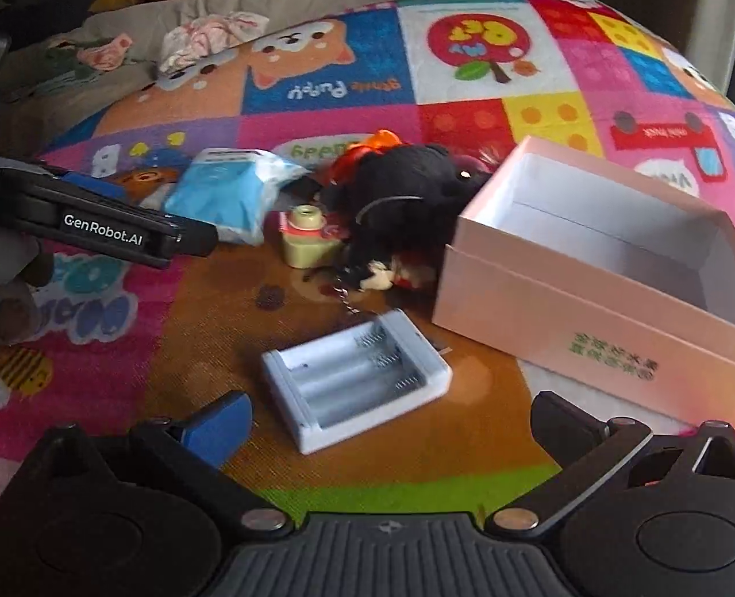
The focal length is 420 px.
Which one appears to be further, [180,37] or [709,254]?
[180,37]

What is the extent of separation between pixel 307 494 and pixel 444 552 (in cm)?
12.4

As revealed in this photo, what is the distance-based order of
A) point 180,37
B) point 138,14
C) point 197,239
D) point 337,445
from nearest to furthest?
1. point 337,445
2. point 197,239
3. point 180,37
4. point 138,14

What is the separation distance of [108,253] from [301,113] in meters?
0.35

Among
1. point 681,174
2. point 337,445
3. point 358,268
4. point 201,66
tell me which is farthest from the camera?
point 201,66

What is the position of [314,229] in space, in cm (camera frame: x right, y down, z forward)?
(-3.5, -4.5, 27.8)

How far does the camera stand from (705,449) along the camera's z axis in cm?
6.5

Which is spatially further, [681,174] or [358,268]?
[681,174]

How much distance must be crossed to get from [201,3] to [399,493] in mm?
1740

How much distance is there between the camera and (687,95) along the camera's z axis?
401 mm

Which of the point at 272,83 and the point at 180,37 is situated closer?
the point at 272,83

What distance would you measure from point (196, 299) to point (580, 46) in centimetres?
53.5

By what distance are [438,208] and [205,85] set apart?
37.7 centimetres

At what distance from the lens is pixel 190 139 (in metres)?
0.42

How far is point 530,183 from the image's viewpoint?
36.3 cm

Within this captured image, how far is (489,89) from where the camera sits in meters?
0.43

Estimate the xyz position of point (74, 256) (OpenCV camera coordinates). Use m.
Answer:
(-0.225, -0.031, 0.272)

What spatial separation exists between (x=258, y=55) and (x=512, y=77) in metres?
0.31

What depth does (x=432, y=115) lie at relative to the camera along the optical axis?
0.43 meters

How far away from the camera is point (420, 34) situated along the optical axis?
1.563 ft

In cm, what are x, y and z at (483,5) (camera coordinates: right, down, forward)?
(16.0, -41.6, 48.8)

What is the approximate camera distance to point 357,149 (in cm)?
32.0

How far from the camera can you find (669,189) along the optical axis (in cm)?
29.6
